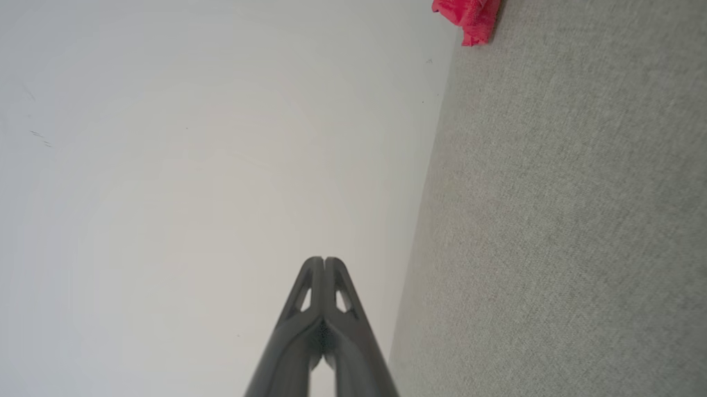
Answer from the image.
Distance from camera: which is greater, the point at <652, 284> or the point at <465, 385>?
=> the point at <465, 385>
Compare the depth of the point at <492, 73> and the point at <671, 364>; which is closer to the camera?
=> the point at <671, 364>
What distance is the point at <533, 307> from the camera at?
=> around 7.7 inches
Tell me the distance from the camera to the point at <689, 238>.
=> around 4.8 inches
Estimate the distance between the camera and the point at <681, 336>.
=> around 4.8 inches
